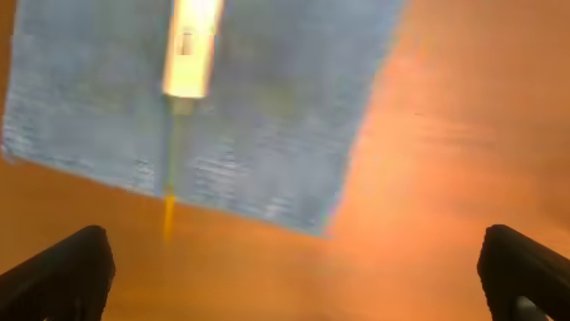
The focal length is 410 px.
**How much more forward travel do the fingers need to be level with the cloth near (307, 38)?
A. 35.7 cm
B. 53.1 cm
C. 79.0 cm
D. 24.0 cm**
D

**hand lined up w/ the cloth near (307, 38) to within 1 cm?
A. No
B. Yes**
A

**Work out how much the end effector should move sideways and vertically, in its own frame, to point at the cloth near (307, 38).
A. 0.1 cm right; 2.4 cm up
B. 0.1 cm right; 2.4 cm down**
B

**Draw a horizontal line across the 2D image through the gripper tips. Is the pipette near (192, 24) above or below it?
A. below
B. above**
B

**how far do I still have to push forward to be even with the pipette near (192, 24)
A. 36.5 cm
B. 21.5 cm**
B

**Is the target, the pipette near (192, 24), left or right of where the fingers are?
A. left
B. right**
A

